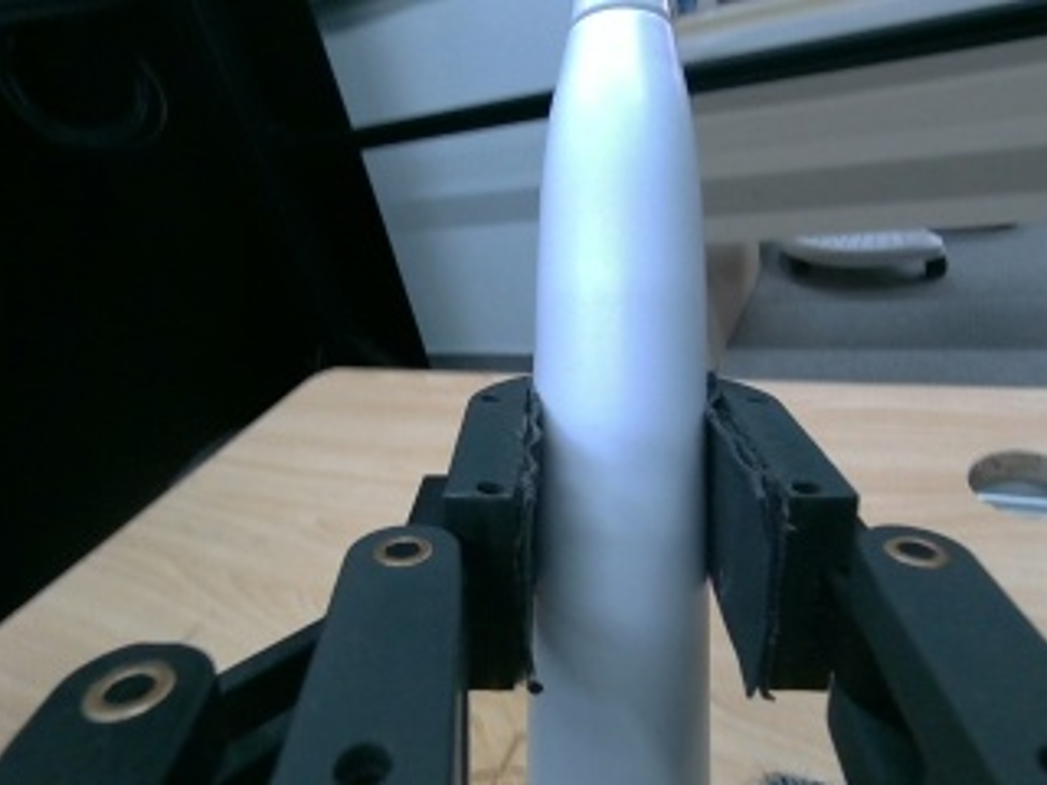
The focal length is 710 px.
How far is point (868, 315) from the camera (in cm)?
164.9
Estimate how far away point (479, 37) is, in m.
1.21
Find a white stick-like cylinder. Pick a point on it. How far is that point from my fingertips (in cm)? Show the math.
Where the fingertips would meet: pixel (614, 433), depth ~ 11.2 cm
White stick-like cylinder: pixel (620, 711), depth ~ 8.9 cm
Ahead = object depth - fingertip depth = 8.9 - 11.2 = -2.3 cm
Right of the fingertips ~ -0.1 cm
Down from the fingertips ~ 3.4 cm
Distance = sqrt(ahead**2 + right**2 + down**2) = sqrt((-2.3)**2 + (-0.1)**2 + 3.4**2) = 4.1 cm
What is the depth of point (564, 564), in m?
0.09
